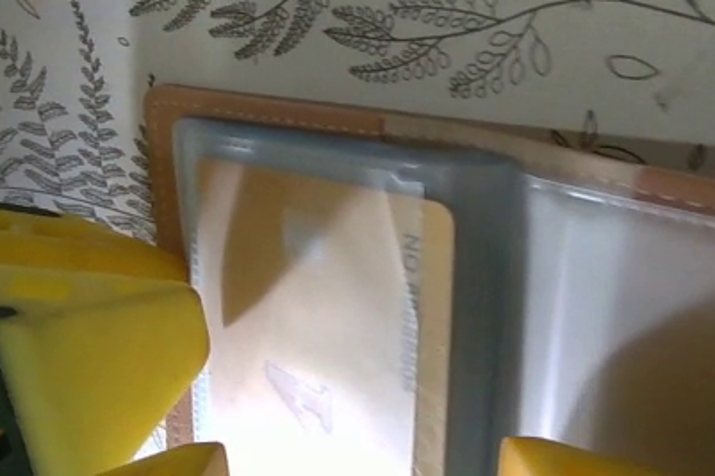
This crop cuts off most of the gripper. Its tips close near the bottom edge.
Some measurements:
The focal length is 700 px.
Input: how far from the credit card seen at 318,318 are the gripper tips right now
(Unit: millimeters) Use a full sentence.
Output: The gap between the jaw tips and the credit card seen at 318,318 is about 31 mm.
